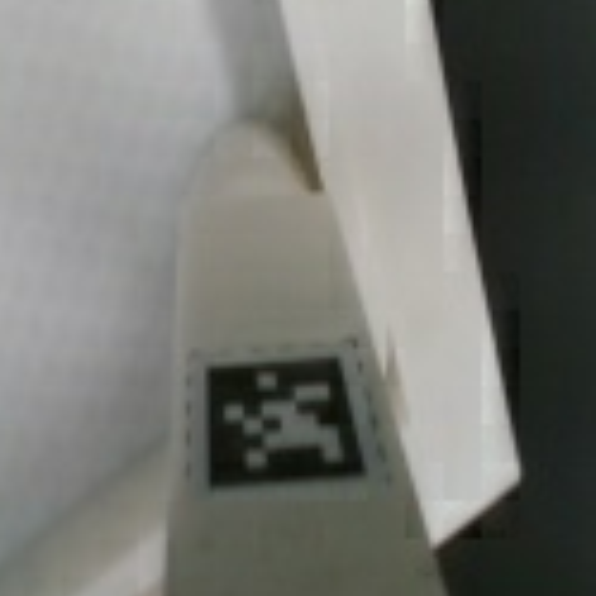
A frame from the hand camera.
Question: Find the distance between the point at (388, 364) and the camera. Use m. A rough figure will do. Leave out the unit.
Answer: 0.17

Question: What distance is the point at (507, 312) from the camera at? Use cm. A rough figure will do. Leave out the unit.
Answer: 20

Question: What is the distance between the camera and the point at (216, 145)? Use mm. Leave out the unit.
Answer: 176

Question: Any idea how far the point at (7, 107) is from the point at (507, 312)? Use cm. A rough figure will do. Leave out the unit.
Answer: 13

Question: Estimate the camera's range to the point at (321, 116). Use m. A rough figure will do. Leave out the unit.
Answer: 0.15

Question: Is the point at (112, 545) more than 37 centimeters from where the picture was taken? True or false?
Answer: false

